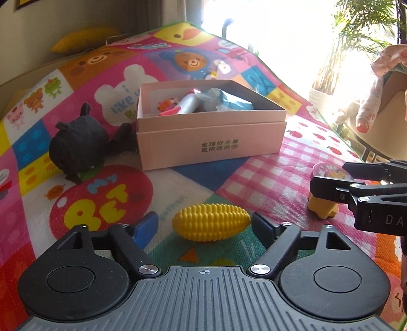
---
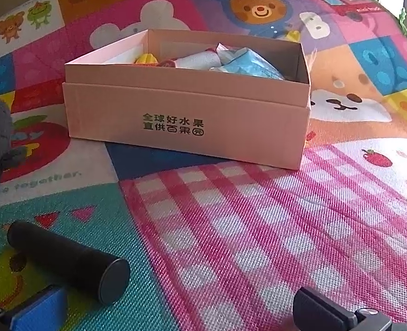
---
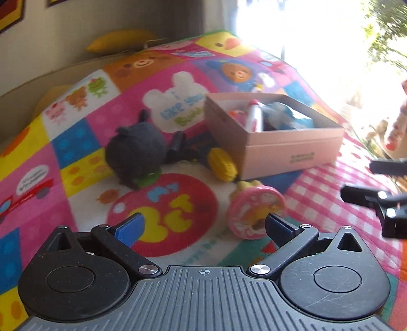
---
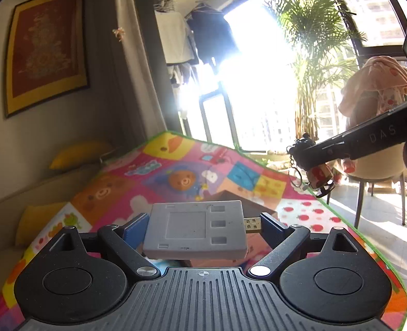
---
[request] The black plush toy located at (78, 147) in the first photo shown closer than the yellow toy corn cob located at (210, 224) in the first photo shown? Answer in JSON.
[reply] {"estimate": false}
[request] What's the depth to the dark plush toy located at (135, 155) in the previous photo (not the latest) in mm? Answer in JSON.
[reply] {"estimate_mm": 222}
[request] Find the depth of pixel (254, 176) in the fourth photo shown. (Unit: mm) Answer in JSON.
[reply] {"estimate_mm": 670}
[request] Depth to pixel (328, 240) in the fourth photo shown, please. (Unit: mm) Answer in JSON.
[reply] {"estimate_mm": 73}
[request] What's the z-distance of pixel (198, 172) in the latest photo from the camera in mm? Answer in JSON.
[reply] {"estimate_mm": 622}
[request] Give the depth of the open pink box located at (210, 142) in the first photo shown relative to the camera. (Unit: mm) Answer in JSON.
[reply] {"estimate_mm": 232}
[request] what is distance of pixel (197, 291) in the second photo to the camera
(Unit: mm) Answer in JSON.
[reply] {"estimate_mm": 158}
